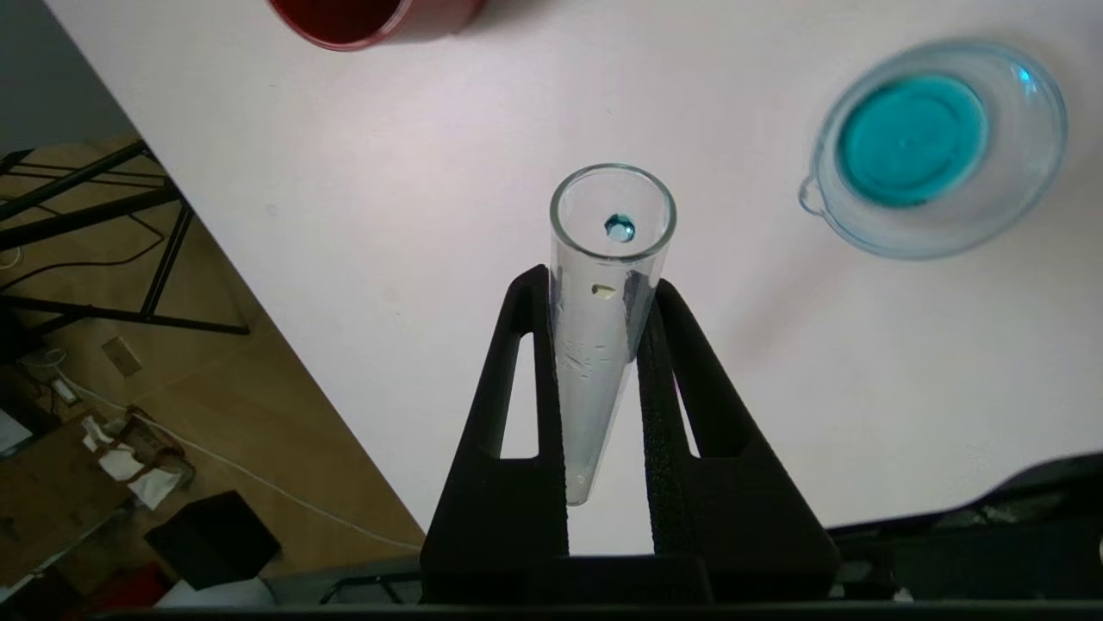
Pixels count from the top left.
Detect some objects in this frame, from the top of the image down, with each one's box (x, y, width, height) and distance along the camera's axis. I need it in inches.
1. clear plastic bowl: [800, 41, 268, 219], 10.2 in
2. white cloth: [82, 417, 100, 93], 72.2 in
3. black box: [145, 491, 135, 99], 72.1 in

